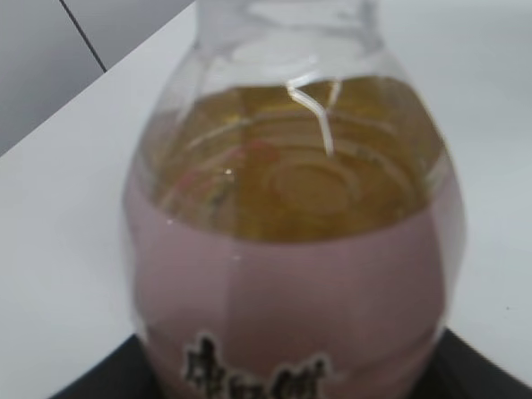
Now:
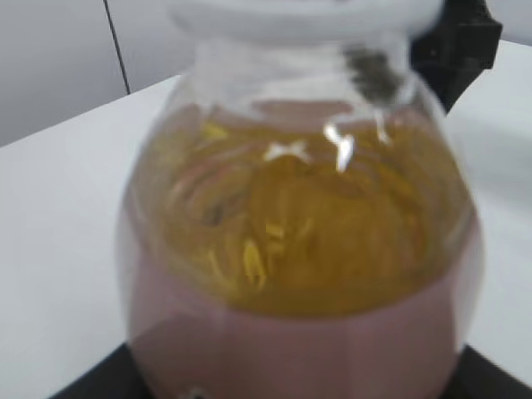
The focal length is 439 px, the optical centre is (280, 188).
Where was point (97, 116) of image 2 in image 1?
[82, 102]
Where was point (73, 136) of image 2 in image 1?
[66, 127]
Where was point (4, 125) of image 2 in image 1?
[2, 134]
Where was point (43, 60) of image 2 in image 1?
[15, 60]
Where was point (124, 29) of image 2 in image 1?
[82, 5]
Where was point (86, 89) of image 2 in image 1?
[66, 78]
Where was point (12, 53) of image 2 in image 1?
out of view
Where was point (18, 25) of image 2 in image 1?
out of view
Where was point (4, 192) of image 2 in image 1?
[19, 198]
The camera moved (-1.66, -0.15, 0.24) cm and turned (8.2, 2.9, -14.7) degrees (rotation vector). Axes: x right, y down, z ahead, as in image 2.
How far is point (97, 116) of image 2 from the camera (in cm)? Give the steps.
In image 1: (82, 102)
Lens distortion: small
Without the rotation = (82, 102) rotated by (-8.2, -2.9, 14.7) degrees = (81, 114)
Parallax in x = 81 - 97 = -16 px
Pixels from centre = 81 - 280 = -199 px
Depth = (focal length · move right - pixels from centre · move ahead) / parallax = (439 · (-1.66) - (-199) · 0.24) / (-16) = (-728.74 - (-47.76)) / (-16) = -680.98 / (-16) = 42.6 cm
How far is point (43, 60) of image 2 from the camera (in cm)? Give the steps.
In image 1: (15, 60)
Lens distortion: small
Without the rotation = (15, 60) rotated by (-8.2, -2.9, 14.7) degrees = (29, 58)
Parallax in x = 29 - 43 = -14 px
Pixels from centre = 29 - 280 = -251 px
Depth = (focal length · move right - pixels from centre · move ahead) / parallax = (439 · (-1.66) - (-251) · 0.24) / (-14) = (-728.74 - (-60.24)) / (-14) = -668.5 / (-14) = 47.8 cm
